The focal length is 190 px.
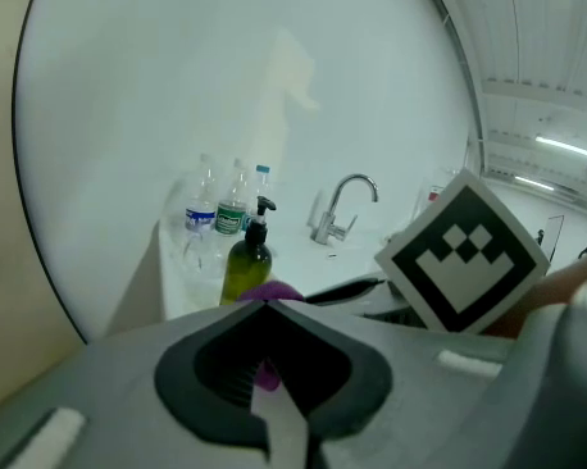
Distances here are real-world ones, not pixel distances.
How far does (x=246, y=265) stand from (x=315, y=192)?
487 millimetres

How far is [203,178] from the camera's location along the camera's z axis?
343mm

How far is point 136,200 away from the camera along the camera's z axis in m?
0.34

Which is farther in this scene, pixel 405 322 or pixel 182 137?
pixel 182 137

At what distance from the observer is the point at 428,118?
107.6cm

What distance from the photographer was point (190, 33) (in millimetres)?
250

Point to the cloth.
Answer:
(265, 294)

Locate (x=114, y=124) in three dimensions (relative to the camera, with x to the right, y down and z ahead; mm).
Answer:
(-363, -215, 252)

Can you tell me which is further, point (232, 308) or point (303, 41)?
point (303, 41)

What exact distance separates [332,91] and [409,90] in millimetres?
659

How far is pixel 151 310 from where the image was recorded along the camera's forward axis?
468 mm

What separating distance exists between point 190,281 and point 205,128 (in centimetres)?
33.8

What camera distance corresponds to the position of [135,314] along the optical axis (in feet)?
1.45

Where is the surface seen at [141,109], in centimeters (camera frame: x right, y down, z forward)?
(-31.3, -25.4, 27.3)

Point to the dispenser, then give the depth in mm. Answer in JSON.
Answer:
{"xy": [249, 264], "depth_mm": 236}

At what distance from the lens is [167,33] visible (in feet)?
0.73

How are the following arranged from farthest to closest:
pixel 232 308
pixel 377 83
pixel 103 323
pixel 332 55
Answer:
1. pixel 377 83
2. pixel 332 55
3. pixel 103 323
4. pixel 232 308

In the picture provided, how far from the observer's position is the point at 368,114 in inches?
26.92

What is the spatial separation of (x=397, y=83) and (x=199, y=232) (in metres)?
1.10
